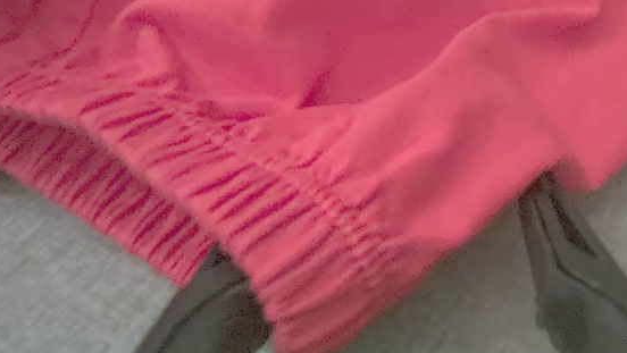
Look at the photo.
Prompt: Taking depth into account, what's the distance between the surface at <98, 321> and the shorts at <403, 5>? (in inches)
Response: 3.6 inches

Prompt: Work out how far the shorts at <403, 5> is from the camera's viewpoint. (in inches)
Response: 5.0 inches

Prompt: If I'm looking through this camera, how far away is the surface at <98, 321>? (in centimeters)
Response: 11.2 centimeters

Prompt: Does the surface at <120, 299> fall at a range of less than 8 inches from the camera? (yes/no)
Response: Yes

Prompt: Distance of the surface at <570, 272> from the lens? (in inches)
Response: 3.0 inches

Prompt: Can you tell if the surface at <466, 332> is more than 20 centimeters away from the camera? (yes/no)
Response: No

